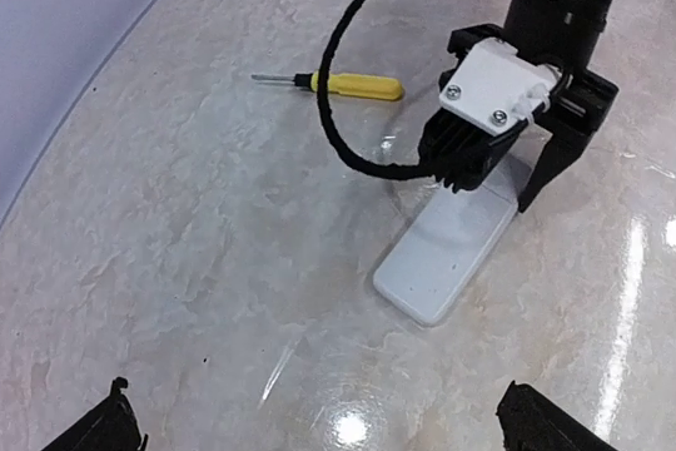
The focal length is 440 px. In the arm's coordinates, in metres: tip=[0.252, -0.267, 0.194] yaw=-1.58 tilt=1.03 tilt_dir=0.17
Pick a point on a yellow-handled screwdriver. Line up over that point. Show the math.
Yellow-handled screwdriver: pixel (349, 85)
Spot straight below the gripper: (402, 429)
Error right in the picture: about -0.015 m
Error up in the picture: about 0.276 m
Picture right, in the arm's axes = (cos(yaw), sin(yaw)) = (cos(-1.58), sin(-1.58)) = (-0.009, -1.000)
Picture up, in the arm's axes = (-sin(yaw), cos(yaw)) = (1.000, -0.009)
Move = error right * picture right + error up * picture up = -0.015 * (-0.009, -1.000) + 0.276 * (1.000, -0.009) = (0.276, 0.013) m
New position = tip + move = (0.252, -0.267) + (0.276, 0.013) = (0.528, -0.254) m
Distance to move = sqrt(0.276^2 + 0.013^2) = 0.276 m
Already lined up (within 0.02 m)? 0.276 >= 0.02, so no
